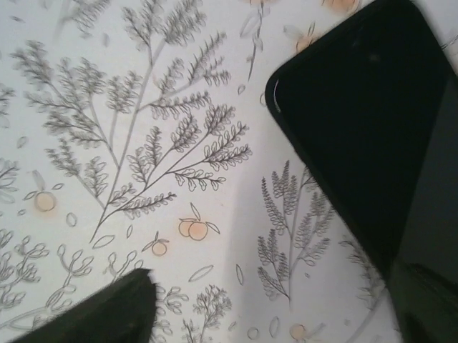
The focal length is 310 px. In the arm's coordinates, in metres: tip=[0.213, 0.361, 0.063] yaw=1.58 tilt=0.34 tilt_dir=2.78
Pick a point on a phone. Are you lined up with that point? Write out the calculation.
Phone: at (371, 108)
Going straight down, the gripper lands at: (267, 231)
Gap right in the picture ~ 0.049 m
Gap up in the picture ~ 0.058 m
Picture right, in the arm's axes = (cos(yaw), sin(yaw)) = (cos(1.58), sin(1.58)) = (-0.009, 1.000)
Picture up, in the arm's axes = (-sin(yaw), cos(yaw)) = (-1.000, -0.009)
Move = gap right * picture right + gap up * picture up = 0.049 * (-0.009, 1.000) + 0.058 * (-1.000, -0.009) = (-0.058, 0.048) m
Goal = tip + move = (0.213, 0.361) + (-0.058, 0.048) = (0.155, 0.409) m
Distance to move = sqrt((-0.058)**2 + 0.048**2) = 0.075 m
Lined up (within 0.02 m)? 0.075 >= 0.02, so no
